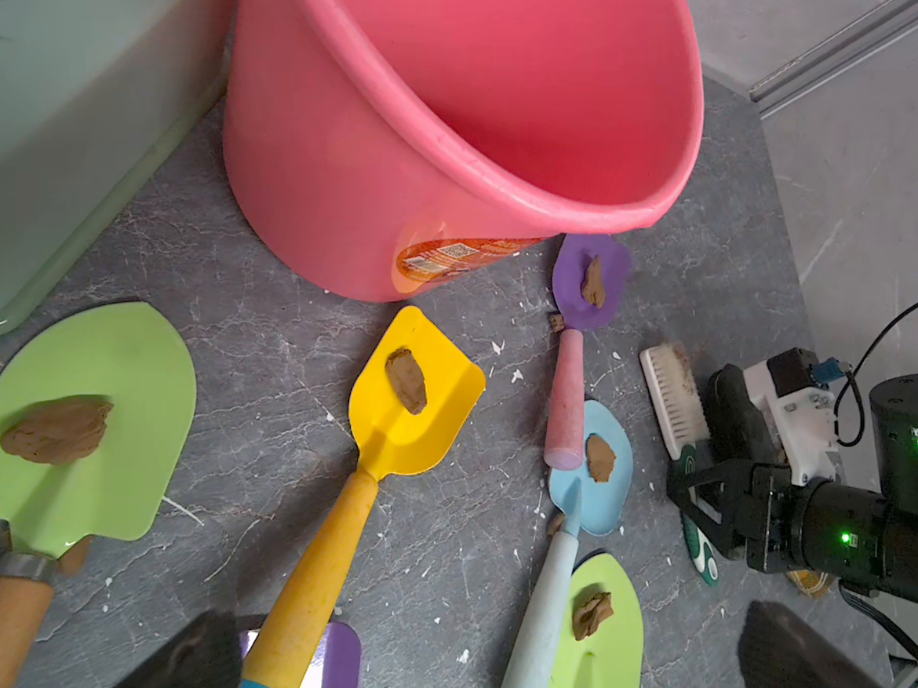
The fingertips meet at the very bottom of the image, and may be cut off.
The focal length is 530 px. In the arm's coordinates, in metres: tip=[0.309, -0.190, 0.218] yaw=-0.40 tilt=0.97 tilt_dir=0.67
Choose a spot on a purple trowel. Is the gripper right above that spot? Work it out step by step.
Purple trowel: at (563, 435)
Going straight down, the gripper lands at: (244, 582)
Error right in the picture ≈ 0.173 m
Error up in the picture ≈ 0.078 m
Picture right, in the arm's axes = (cos(yaw), sin(yaw)) = (cos(-0.40), sin(-0.40)) = (0.921, -0.389)
Picture up, in the arm's axes = (-sin(yaw), cos(yaw)) = (0.389, 0.921)
Move = error right × picture right + error up × picture up = 0.173 × (0.921, -0.389) + 0.078 × (0.389, 0.921) = (0.190, 0.005) m
Target = tip + move = (0.309, -0.190) + (0.190, 0.005) = (0.499, -0.185) m
Distance to move = √(0.190² + 0.005²) = 0.190 m
Lined up (within 0.02 m)? 0.190 ≥ 0.02, so no
